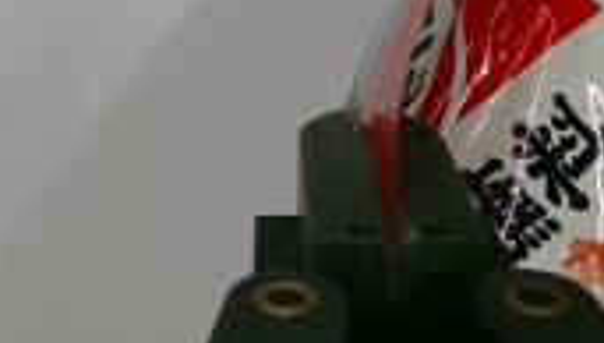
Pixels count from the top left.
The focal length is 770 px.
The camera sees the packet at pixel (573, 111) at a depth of 20.3 cm.
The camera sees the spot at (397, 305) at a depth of 8.3 cm.
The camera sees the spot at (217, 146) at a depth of 23.6 cm.
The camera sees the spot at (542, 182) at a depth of 19.9 cm.
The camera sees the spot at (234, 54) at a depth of 24.6 cm.
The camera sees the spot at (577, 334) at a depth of 7.1 cm.
